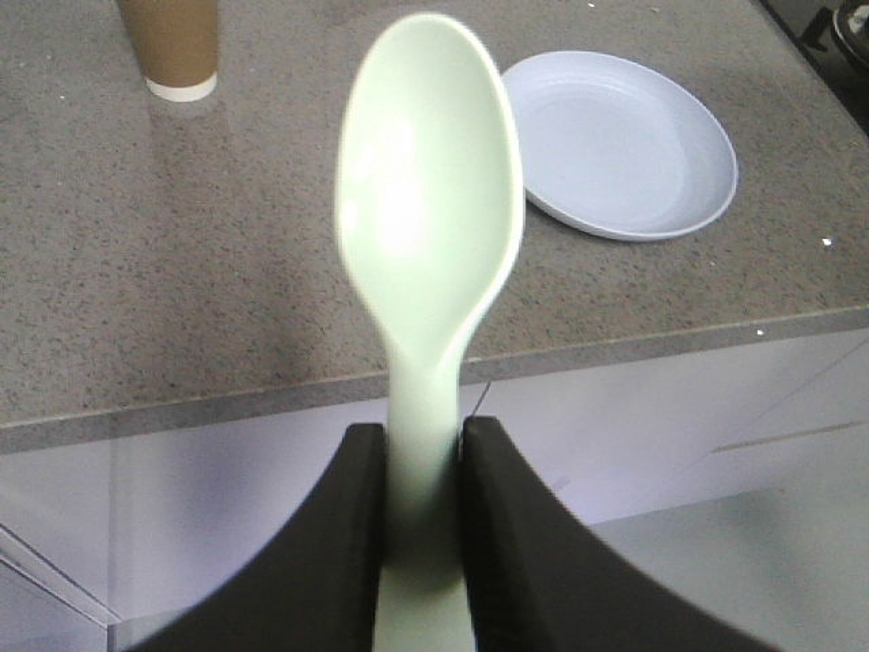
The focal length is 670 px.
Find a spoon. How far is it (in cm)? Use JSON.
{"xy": [429, 200], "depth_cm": 12.9}
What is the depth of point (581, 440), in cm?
71.3
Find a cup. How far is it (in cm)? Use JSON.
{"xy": [173, 33], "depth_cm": 50.2}
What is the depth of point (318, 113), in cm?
58.2
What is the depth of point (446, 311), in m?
0.120
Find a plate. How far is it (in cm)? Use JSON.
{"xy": [629, 159], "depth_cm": 60.3}
